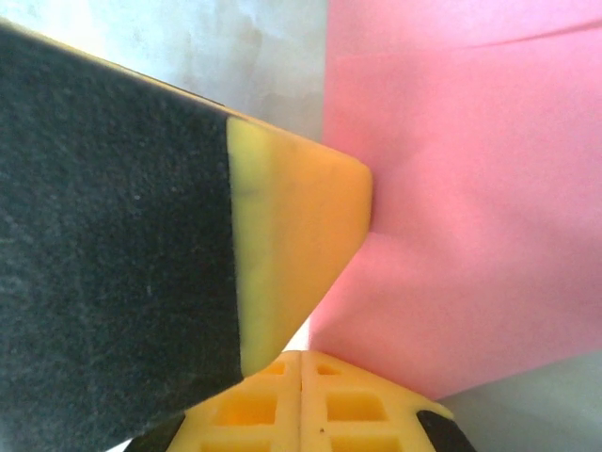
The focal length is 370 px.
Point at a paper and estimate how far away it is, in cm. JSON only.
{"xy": [471, 287], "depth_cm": 6.6}
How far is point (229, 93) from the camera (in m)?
0.102
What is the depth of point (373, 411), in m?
0.070
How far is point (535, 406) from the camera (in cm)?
6.2
